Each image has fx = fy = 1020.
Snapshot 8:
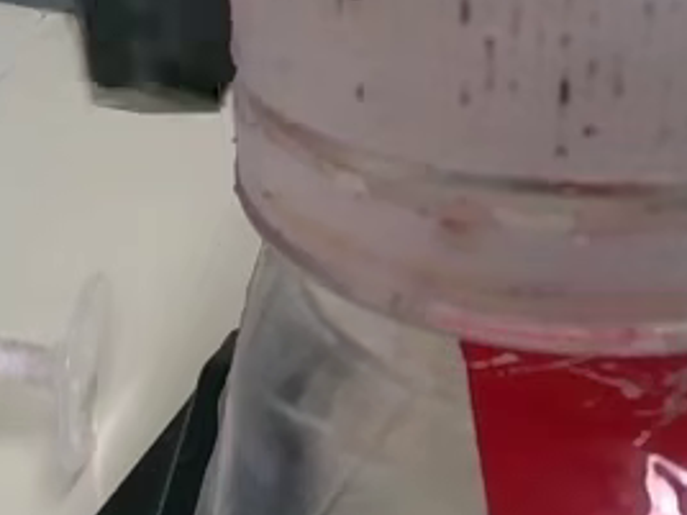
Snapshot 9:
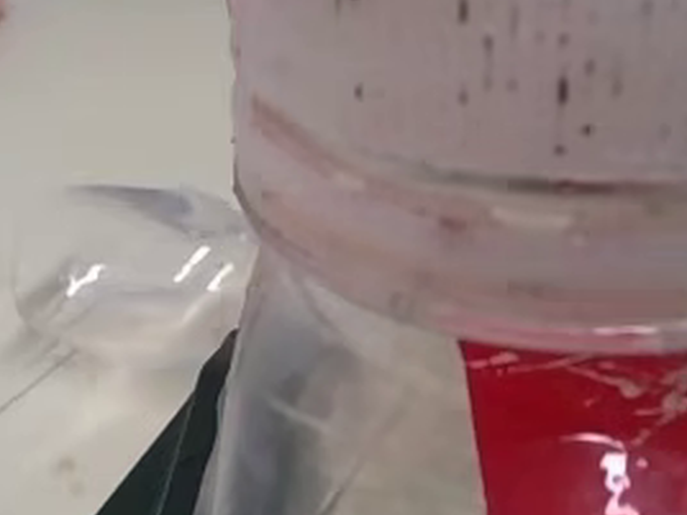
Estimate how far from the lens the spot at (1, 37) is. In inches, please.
25.0 inches

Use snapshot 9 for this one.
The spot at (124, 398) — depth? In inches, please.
13.5 inches

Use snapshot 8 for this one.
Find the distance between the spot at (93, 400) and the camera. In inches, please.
13.6 inches

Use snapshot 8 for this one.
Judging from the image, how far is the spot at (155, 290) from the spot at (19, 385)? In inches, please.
2.7 inches

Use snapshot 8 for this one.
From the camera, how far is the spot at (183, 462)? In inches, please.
2.8 inches

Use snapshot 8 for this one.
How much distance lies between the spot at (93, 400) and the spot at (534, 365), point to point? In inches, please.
11.9 inches

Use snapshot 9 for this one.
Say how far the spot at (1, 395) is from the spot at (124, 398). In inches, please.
1.6 inches

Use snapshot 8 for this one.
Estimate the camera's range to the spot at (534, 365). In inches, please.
2.4 inches

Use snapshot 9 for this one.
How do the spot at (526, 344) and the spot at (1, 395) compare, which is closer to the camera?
the spot at (526, 344)

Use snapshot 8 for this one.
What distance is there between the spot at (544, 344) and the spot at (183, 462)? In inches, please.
1.1 inches

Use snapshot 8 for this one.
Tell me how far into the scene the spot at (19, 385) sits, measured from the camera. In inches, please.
13.7 inches

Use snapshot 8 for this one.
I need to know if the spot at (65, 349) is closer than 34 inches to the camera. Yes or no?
yes

